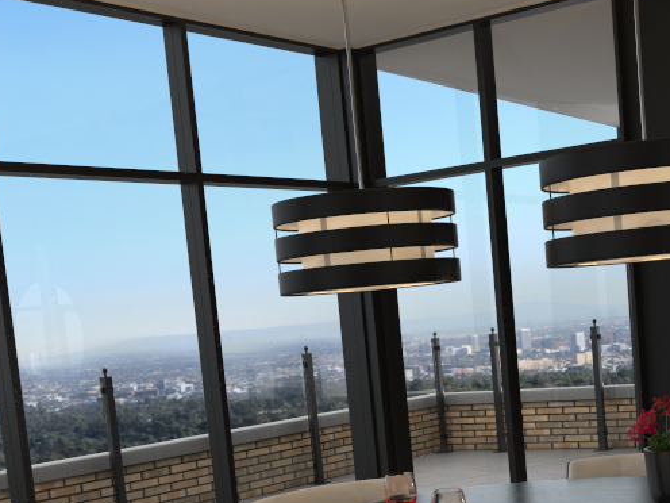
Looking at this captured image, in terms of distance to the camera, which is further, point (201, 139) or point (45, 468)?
point (201, 139)

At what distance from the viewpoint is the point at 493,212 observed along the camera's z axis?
6011 millimetres

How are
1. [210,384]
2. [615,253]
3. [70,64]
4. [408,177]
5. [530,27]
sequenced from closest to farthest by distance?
[615,253] → [70,64] → [210,384] → [530,27] → [408,177]

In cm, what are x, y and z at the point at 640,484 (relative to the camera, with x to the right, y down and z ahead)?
(90, 68, 342)

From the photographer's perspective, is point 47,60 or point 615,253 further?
point 47,60

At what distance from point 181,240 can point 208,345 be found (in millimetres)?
491

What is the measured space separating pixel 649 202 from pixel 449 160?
3513 mm

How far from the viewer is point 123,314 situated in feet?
17.3

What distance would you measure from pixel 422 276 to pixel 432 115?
10.1 ft

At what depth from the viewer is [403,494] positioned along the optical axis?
3366 mm

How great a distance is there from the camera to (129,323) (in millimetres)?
5272

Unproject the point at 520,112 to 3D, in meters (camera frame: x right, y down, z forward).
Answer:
(0.91, -0.67, 5.98)

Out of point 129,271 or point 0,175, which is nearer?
point 0,175

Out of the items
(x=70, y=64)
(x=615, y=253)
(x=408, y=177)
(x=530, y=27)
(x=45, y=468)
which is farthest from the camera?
(x=408, y=177)

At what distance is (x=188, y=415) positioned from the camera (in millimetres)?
5464

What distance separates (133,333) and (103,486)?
678 mm

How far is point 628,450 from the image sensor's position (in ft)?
18.4

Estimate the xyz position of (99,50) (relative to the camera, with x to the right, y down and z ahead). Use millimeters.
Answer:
(-981, -821, 5353)

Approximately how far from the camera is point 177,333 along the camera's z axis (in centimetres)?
548

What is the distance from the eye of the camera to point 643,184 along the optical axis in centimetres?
275

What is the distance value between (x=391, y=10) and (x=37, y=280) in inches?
82.3

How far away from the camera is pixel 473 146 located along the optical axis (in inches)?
242

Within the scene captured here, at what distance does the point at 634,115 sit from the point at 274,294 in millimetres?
1919
